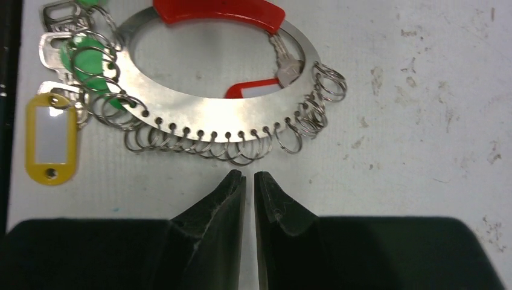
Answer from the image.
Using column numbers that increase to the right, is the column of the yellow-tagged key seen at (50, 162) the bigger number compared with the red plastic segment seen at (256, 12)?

no

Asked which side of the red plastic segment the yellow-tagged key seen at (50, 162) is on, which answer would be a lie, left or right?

right

